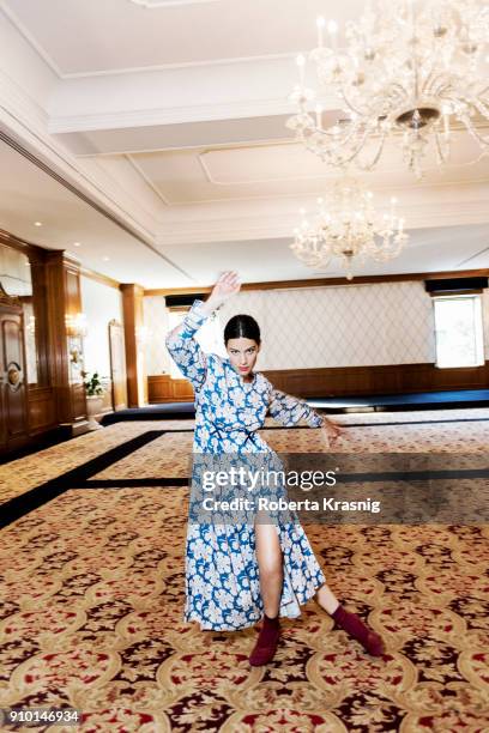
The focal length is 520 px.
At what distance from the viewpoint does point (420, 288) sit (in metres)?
14.0

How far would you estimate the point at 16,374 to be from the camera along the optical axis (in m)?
7.82

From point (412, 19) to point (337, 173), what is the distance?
4.64 m

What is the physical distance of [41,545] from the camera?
3.70m

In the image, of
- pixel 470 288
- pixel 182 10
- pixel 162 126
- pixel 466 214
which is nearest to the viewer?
pixel 182 10

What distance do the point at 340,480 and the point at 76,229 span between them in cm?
559

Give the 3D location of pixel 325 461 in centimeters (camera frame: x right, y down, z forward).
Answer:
(94, 111, 609)

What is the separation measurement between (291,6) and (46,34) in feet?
6.32

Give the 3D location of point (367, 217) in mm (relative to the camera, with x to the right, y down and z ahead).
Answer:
(1664, -2021, 7078)

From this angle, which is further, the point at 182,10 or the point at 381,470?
the point at 381,470

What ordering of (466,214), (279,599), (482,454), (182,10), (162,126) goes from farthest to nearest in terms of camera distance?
(466,214) → (482,454) → (162,126) → (182,10) → (279,599)

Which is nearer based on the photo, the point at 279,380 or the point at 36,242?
the point at 36,242

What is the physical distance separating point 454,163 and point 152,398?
972 centimetres

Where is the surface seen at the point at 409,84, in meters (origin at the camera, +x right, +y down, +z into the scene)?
(1.03, -1.77, 3.28)

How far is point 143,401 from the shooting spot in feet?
44.7

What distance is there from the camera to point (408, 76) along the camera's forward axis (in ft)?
10.7

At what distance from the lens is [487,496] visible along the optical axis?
4.41m

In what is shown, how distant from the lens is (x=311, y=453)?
6.62 m

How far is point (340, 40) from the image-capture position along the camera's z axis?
4438mm

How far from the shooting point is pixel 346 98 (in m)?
3.66

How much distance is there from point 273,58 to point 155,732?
489cm

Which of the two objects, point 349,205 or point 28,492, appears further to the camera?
point 349,205

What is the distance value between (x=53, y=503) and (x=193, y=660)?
3078 mm
